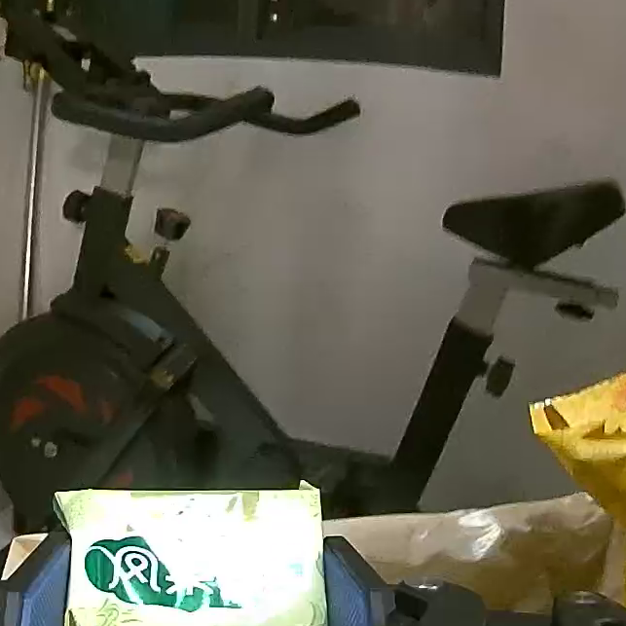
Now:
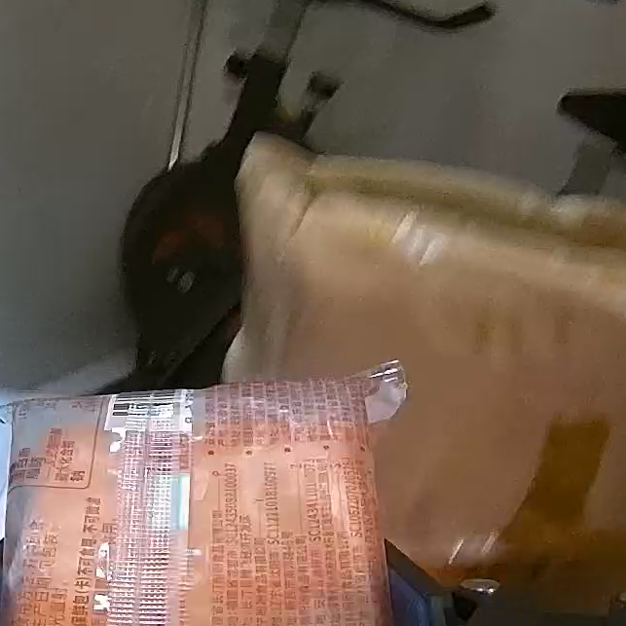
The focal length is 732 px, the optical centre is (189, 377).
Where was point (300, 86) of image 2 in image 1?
[147, 223]
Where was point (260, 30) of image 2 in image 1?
[105, 152]
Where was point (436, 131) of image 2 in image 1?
[306, 249]
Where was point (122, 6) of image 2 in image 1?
out of view
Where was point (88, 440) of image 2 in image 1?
moved
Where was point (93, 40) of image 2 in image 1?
out of view
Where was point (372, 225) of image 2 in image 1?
out of view
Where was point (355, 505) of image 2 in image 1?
moved
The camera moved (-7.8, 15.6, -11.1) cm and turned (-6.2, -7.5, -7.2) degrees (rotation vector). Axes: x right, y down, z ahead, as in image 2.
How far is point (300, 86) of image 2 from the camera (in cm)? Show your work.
In image 1: (147, 223)
Lens distortion: too large to triangulate
Depth ~ 121.4 cm
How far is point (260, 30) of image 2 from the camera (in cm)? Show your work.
In image 1: (105, 152)
Lens distortion: too large to triangulate
Depth ~ 150.2 cm
